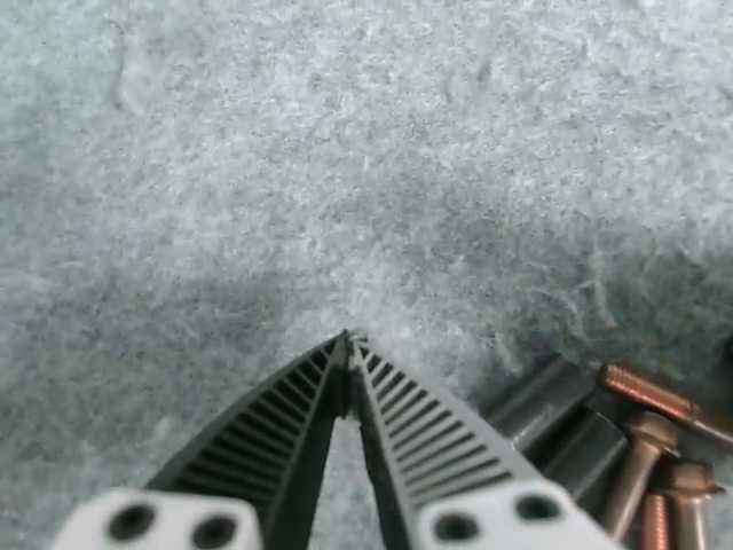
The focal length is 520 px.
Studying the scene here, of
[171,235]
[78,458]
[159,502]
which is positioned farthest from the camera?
[171,235]

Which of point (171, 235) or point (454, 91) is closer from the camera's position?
point (171, 235)

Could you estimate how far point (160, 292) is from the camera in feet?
0.580

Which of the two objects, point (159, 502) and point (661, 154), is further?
point (661, 154)

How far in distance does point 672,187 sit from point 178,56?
199 millimetres

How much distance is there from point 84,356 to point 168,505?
117 millimetres

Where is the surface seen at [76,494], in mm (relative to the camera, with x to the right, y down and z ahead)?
(-88, 66, 157)

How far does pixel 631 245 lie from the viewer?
0.188m

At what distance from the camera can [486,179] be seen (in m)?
0.195

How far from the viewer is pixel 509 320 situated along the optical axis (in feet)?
0.584

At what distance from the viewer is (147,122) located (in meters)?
0.197

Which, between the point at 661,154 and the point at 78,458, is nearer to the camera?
the point at 78,458

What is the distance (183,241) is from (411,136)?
93mm

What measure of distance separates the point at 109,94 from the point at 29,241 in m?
0.064

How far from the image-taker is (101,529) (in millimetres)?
69

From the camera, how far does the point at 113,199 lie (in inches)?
7.35

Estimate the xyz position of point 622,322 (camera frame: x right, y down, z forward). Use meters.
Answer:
(0.088, 0.016, 0.179)

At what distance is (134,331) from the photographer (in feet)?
0.565

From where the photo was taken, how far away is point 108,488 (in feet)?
0.516

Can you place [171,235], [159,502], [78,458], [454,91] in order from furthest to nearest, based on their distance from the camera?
1. [454,91]
2. [171,235]
3. [78,458]
4. [159,502]

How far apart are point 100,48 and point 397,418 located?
0.197 metres

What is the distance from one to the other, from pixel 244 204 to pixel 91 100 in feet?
0.247

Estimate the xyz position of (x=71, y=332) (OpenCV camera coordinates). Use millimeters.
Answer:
(-97, 19, 171)
